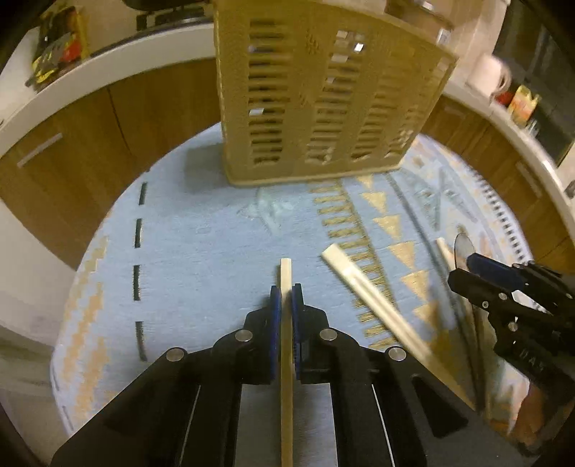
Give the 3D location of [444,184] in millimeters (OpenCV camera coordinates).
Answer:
(189, -65, 212)

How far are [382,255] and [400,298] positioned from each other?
3.5 cm

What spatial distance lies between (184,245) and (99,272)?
79 mm

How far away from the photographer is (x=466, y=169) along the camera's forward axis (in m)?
0.244

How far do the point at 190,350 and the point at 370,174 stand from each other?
20.7 cm

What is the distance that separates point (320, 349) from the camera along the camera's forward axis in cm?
7.2

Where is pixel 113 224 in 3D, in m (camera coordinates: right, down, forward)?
(-0.146, -0.011, 0.143)

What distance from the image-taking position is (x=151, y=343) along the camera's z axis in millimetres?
107

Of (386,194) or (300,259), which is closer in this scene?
(300,259)

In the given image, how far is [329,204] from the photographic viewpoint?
0.172 meters

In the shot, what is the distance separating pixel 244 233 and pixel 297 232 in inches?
1.45

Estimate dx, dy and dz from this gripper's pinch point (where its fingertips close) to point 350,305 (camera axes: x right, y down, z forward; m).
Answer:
(0.042, 0.009, 0.004)

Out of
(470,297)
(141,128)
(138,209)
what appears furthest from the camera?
(141,128)

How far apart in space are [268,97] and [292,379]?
0.164 meters

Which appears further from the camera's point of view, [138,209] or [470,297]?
[138,209]

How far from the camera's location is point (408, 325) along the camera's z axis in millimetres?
128

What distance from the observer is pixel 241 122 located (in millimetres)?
123

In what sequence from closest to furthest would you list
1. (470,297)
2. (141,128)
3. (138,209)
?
(470,297), (138,209), (141,128)

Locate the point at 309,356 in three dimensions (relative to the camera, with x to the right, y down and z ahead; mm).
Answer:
(8, 42, 70)

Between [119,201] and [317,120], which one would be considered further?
[119,201]

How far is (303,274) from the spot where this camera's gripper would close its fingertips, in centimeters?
1.9

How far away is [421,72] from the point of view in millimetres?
101

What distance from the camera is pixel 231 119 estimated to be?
11.9 centimetres

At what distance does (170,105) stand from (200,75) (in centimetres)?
6.5

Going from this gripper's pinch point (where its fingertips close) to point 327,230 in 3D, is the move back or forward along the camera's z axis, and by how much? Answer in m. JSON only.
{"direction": "forward", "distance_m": 0.030}

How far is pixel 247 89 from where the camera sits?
0.103 meters

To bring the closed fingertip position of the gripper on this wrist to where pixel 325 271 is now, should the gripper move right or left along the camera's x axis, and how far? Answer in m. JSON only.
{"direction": "right", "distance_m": 0.026}
